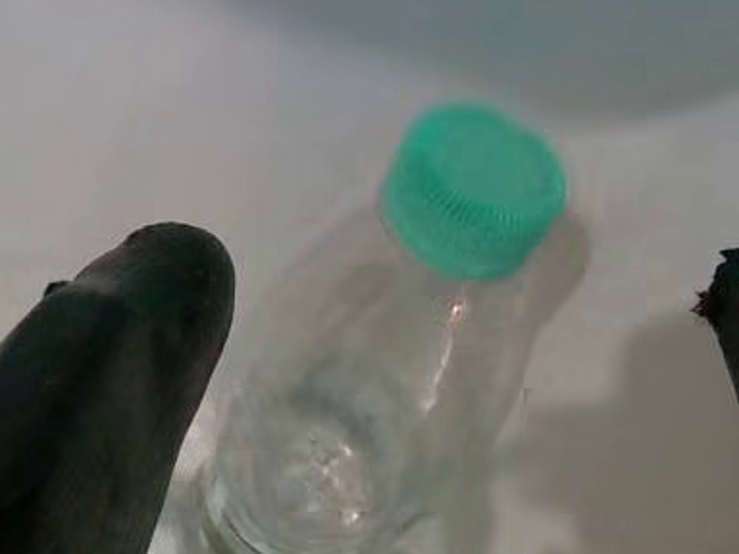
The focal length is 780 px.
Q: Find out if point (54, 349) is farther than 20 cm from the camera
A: No
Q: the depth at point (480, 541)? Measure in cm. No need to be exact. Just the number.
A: 18
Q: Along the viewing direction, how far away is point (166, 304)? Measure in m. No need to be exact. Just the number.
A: 0.08
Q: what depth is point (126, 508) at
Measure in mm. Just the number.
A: 75
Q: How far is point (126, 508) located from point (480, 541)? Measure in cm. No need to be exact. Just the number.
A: 12
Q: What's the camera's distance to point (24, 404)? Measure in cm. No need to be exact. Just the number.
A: 7
